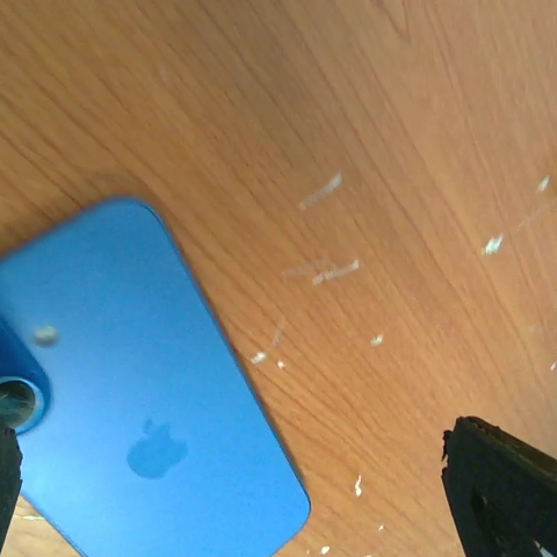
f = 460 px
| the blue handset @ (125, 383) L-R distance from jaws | Left 1.2 inches |
